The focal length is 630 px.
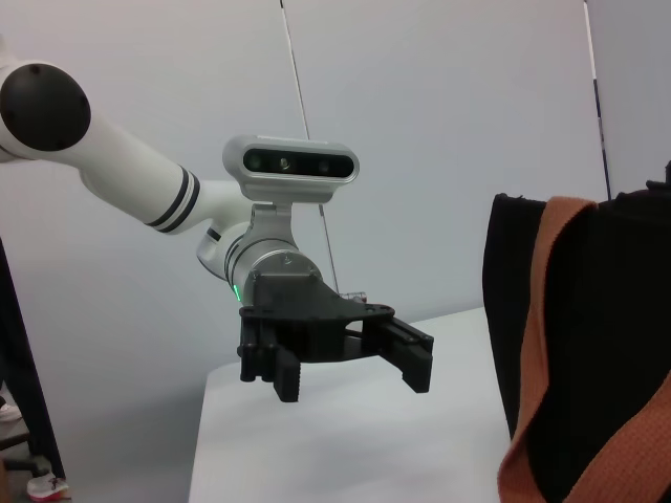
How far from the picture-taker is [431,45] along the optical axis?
2.897ft

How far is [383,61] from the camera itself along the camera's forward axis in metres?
0.87

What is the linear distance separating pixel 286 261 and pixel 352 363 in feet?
1.02

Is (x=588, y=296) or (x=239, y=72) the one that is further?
(x=239, y=72)

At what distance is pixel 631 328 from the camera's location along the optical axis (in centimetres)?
29.4

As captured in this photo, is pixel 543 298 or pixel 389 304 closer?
pixel 543 298

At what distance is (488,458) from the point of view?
20.16 inches

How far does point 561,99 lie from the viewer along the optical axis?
3.066 feet

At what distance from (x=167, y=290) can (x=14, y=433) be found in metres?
2.08

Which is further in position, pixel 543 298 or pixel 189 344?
pixel 189 344

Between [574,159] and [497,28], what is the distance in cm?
22.3

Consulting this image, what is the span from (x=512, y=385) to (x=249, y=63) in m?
0.59

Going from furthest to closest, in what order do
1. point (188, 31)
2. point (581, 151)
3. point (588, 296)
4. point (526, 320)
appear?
point (581, 151) → point (188, 31) → point (526, 320) → point (588, 296)

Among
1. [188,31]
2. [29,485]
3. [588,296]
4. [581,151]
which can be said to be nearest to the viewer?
[588,296]

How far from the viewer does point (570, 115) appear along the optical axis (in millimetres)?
941

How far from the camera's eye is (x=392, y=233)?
903mm

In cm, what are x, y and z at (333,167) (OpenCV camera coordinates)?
(-0.7, -6.9, 51.0)

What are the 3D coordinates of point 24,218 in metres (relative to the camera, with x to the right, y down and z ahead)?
(-0.409, -0.045, 0.825)

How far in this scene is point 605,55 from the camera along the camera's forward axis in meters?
0.93

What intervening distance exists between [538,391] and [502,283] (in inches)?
3.53

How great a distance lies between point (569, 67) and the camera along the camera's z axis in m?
0.93

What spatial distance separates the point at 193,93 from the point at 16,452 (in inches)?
85.70

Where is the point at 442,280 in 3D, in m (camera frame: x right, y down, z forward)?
(0.146, 0.040, 0.925)
